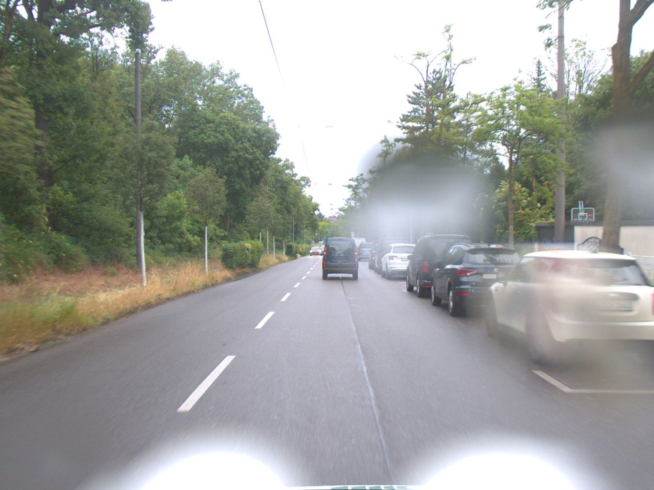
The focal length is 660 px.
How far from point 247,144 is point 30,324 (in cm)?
5672

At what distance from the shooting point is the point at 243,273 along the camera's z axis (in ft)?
117

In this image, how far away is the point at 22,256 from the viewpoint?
23.4 meters

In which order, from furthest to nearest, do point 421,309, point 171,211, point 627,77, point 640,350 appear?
1. point 171,211
2. point 421,309
3. point 627,77
4. point 640,350

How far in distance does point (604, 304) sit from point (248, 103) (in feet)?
224

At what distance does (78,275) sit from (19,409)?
78.5 ft

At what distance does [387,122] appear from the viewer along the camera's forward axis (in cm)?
4108

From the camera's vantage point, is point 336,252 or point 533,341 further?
point 336,252

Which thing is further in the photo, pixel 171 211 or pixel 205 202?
pixel 171 211

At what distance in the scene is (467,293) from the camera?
13.8m

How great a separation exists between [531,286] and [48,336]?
7.86 meters

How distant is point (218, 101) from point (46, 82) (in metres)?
47.7

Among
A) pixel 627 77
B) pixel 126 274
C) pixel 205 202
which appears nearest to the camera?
pixel 627 77

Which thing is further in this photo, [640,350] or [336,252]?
[336,252]

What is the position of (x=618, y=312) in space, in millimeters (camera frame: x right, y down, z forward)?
(3411, 748, 7610)

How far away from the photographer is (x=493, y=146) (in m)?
21.9

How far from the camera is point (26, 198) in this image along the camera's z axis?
86.2 ft

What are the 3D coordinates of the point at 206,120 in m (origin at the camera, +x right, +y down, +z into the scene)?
(-11.81, -11.66, 64.97)

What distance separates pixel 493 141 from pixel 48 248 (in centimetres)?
1909

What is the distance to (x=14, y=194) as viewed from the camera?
26038mm

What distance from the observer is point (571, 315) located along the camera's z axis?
8243 millimetres

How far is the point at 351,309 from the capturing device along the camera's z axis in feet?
50.7

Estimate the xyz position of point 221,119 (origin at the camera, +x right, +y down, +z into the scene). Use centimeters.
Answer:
(-1018, -1158, 6417)
